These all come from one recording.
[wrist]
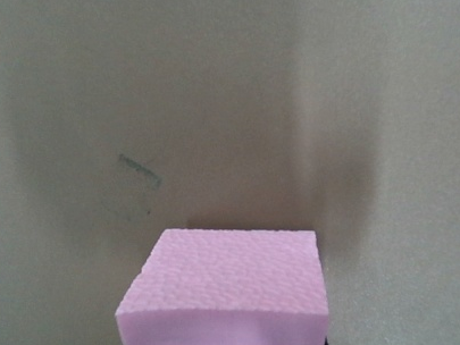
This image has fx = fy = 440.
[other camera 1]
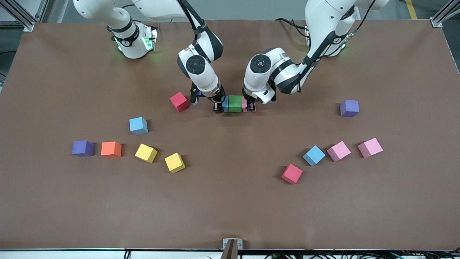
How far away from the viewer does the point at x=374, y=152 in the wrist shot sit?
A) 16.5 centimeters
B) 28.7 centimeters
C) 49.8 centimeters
A

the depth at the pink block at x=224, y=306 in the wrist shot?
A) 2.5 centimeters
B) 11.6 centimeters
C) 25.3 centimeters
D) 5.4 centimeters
B

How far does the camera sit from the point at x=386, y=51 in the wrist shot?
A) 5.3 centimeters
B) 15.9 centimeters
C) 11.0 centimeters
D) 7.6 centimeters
B

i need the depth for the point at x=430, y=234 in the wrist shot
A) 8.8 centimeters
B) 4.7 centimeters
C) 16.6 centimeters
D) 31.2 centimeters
C

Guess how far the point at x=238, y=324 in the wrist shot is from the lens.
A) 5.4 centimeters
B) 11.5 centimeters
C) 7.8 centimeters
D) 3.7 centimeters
B

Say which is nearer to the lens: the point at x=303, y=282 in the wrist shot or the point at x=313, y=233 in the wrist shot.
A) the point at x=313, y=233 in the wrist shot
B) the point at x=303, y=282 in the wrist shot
B

